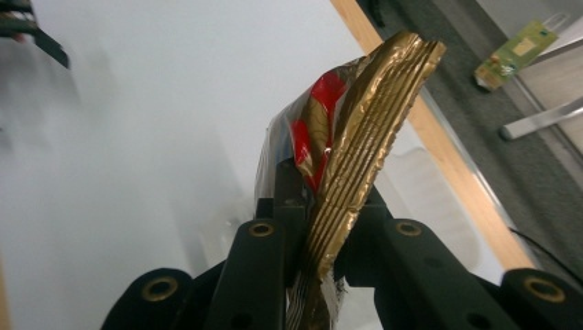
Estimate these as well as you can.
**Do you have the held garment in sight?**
No.

**pixel (103, 85) further from lens than pixel (384, 110)**
Yes.

**Where in the image can you see any bag? Not visible? Then just say "none".**
(365, 112)

